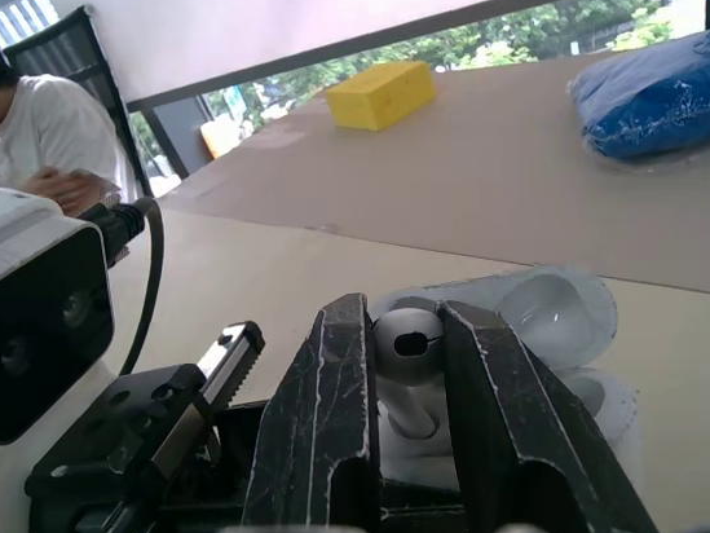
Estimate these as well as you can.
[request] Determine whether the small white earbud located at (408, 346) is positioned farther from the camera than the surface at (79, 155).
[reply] No
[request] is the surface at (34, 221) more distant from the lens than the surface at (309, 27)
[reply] No
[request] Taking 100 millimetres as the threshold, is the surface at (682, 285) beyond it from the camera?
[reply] Yes
